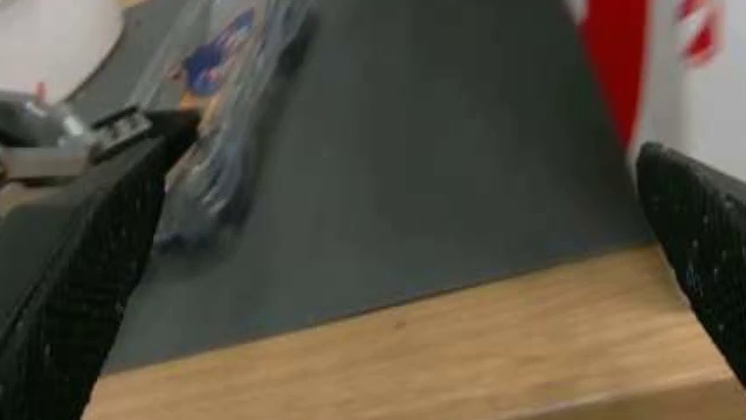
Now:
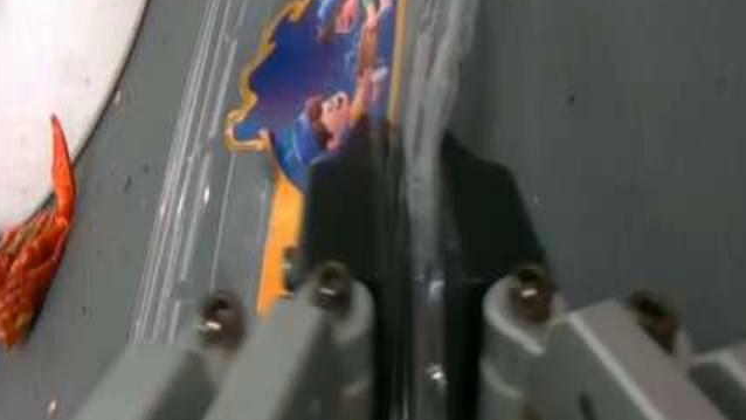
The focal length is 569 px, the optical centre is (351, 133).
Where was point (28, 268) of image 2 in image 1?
hidden
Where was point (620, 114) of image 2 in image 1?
[317, 112]
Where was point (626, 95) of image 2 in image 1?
[321, 107]
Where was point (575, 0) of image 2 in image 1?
[318, 80]
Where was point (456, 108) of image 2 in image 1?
[266, 107]
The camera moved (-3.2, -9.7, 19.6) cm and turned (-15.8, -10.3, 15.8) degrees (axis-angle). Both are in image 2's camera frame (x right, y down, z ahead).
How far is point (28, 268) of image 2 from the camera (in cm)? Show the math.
In image 1: hidden, so can't triangulate
Depth: about 28.0 cm
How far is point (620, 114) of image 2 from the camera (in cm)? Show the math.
In image 1: (317, 112)
Lens distortion: small
Corrected for the turn = (317, 112) rotated by (15.8, 10.3, -15.8) degrees = (393, -53)
Shift in x = 393 - 620 = -227 px
Pixels from centre = 393 - 351 = 42 px
Depth = (focal length * move right - pixels from centre * move ahead) / shift = (569 * (-3.2) - 42 * 19.6) / (-227) = (-1820.8 - 823.2) / (-227) = -2644 / (-227) = 11.6 cm
